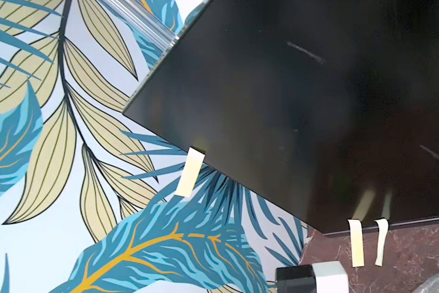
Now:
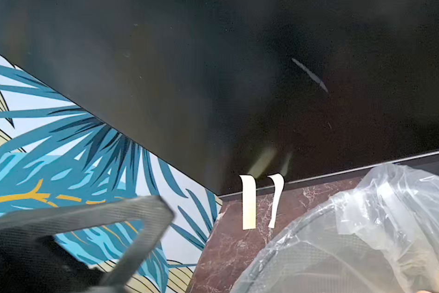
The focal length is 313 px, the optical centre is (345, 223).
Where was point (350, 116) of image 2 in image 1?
out of view
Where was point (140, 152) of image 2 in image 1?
[243, 190]
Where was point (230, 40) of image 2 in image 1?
[370, 136]
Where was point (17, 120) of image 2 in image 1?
[160, 177]
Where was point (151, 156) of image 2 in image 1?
[251, 194]
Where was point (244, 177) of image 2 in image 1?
[352, 221]
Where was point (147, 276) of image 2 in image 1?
out of view
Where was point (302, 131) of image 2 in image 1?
[414, 190]
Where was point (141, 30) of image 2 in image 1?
[299, 133]
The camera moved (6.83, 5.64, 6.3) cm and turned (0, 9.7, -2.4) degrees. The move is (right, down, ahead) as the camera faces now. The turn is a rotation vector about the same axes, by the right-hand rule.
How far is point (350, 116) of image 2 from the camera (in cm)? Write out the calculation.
Match in image 1: out of view, so can't triangulate
Depth by eye ~ 30.6 cm
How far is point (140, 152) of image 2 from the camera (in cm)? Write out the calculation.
Match in image 1: (243, 190)
Lens distortion: small
With the camera's turn undone = (243, 190) rotated by (0, -9.7, 2.4) degrees = (182, 182)
Shift in x = 182 - 140 = 42 px
Pixels from centre = 182 - 345 = -163 px
Depth = (focal length * move right - pixels from centre * move ahead) / shift = (313 * 6.83 - (-163) * 6.3) / 42 = (2137.79 - (-1026.9)) / 42 = 3164.69 / 42 = 75.3 cm
